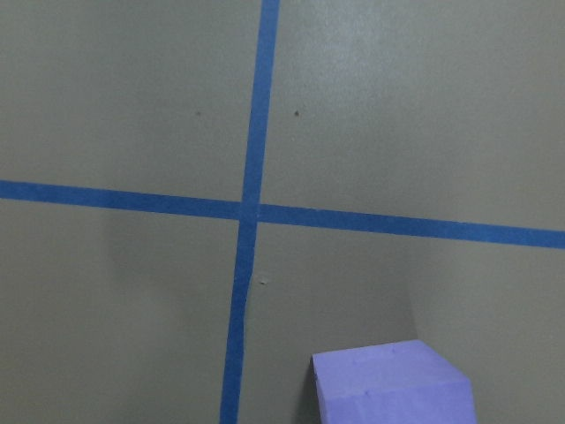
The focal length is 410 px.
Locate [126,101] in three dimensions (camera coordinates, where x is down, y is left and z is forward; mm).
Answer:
(-59, 84, 219)

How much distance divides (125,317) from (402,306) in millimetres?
152

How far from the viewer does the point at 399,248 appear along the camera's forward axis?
234 mm

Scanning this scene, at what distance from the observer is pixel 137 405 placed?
0.695ft

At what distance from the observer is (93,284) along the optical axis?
0.696ft

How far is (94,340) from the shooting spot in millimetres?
211

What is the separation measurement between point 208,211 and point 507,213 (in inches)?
6.93

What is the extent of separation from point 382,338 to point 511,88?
17.0cm

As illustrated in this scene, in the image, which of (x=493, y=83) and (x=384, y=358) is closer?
(x=384, y=358)

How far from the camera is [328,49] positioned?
0.235 metres

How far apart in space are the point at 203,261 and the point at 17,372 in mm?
108

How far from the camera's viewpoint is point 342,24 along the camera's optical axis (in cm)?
23.7

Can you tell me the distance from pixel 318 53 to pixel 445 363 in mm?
178

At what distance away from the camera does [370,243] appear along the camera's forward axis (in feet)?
0.762

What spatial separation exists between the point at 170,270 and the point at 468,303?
17.1 cm

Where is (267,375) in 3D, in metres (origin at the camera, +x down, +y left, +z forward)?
(0.090, 0.008, 0.221)

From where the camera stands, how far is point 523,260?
0.243m

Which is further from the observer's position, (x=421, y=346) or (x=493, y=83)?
(x=493, y=83)

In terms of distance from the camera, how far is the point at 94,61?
21.8cm

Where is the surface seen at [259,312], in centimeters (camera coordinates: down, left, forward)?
(5.6, 1.2, 22.3)

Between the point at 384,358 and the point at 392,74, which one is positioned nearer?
the point at 384,358
